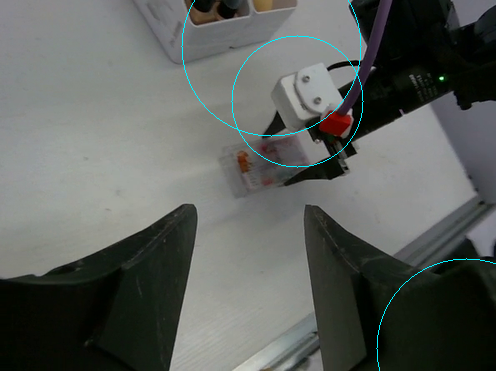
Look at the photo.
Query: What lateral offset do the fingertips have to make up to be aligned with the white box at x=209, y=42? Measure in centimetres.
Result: 5.9 to the left
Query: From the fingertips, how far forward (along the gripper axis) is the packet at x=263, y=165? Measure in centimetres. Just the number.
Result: 18.1
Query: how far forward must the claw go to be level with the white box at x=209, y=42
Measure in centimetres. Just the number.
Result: 29.4
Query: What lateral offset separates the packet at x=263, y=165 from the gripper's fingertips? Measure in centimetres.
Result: 0.7 to the right
